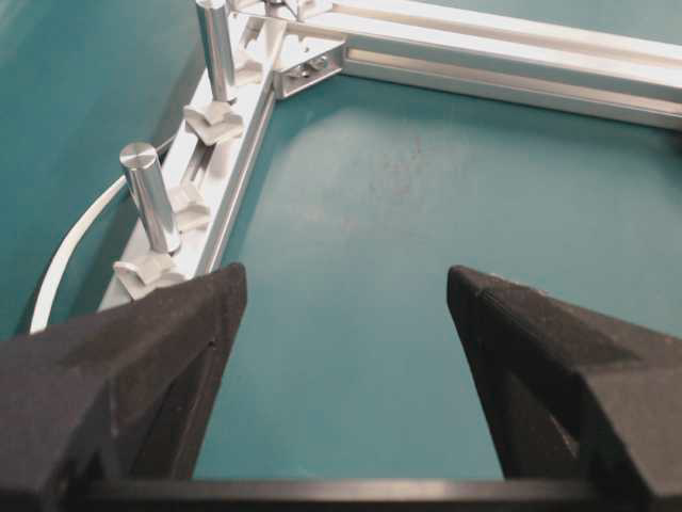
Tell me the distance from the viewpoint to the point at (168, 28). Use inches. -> I'd say 14.7 in.
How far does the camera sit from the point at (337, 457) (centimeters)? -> Roughly 25.2 cm from the viewpoint.
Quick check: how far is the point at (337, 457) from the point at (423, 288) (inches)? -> ~3.2 in
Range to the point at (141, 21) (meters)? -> 0.374 m from the camera.
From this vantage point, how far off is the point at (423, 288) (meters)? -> Depth: 0.291 m.
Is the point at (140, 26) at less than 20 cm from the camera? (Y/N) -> N.
